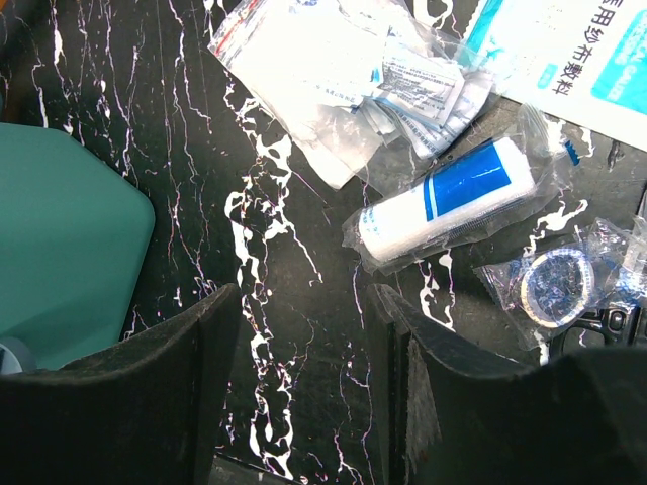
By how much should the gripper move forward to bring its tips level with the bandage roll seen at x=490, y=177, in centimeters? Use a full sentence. The fingertips would come level with the bandage roll seen at x=490, y=177 after a forward move of 5.0 cm.
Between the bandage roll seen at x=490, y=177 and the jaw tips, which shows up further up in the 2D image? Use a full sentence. In the 2D image, the bandage roll seen at x=490, y=177 appears further up.
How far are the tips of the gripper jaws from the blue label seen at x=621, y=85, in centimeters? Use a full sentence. The Euclidean distance from the gripper fingertips to the blue label seen at x=621, y=85 is 16.1 cm.
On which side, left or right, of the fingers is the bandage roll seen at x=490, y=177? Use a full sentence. The bandage roll seen at x=490, y=177 lies to the gripper's right.
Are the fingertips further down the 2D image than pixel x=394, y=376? No.
